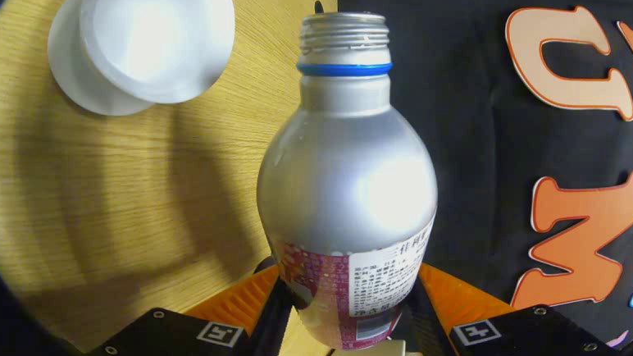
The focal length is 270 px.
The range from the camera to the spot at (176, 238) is 17.8 centimetres.
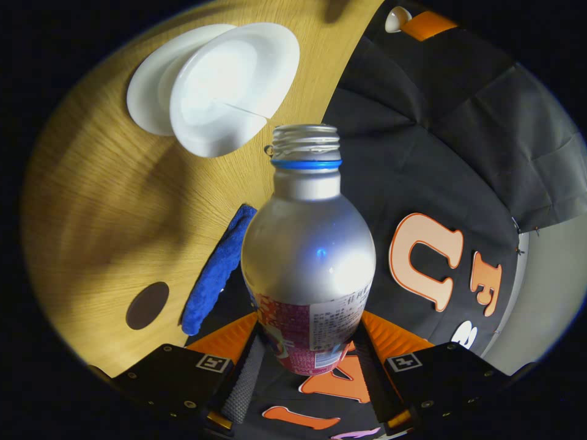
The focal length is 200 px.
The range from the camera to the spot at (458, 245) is 47.8 centimetres.
